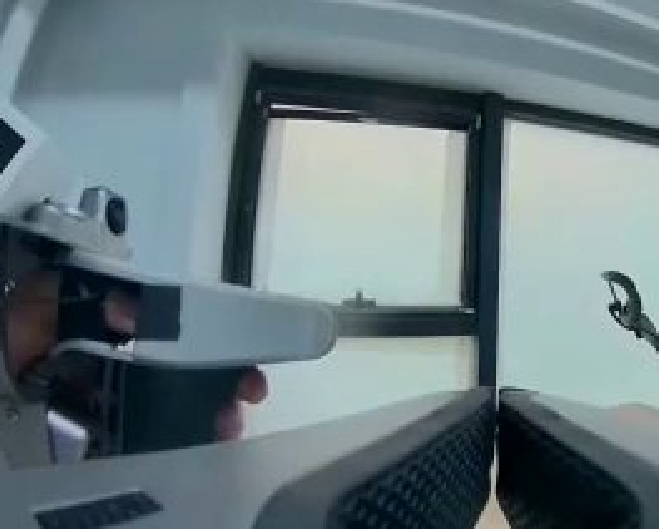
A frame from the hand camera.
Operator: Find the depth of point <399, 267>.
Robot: Around 1409 mm.
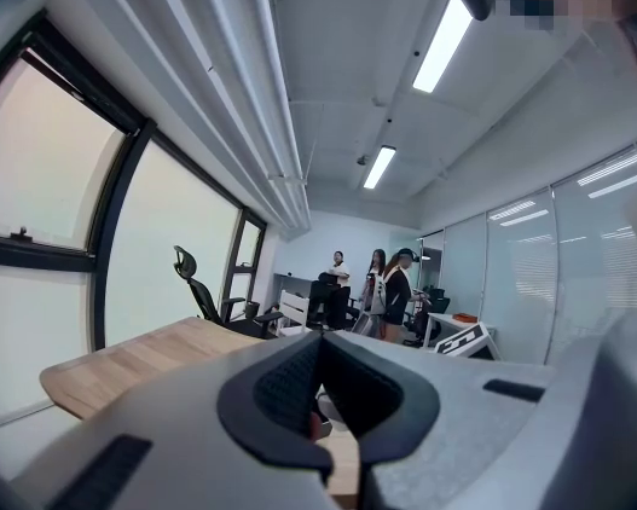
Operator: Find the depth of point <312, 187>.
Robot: Around 4491 mm.
